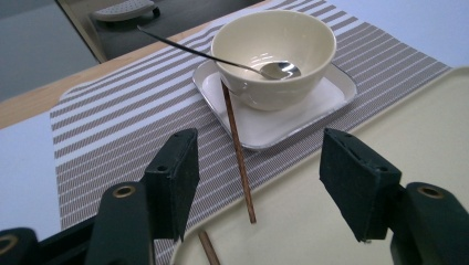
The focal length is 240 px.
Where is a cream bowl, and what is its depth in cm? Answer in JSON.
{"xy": [271, 35], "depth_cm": 27.9}
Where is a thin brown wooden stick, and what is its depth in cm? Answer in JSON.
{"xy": [238, 149], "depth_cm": 22.3}
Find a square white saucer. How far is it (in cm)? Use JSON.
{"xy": [266, 127], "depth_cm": 25.5}
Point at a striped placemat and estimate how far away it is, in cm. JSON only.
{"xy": [117, 115], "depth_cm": 29.1}
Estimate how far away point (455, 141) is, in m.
0.223
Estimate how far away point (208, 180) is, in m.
0.227
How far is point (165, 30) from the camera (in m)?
1.541
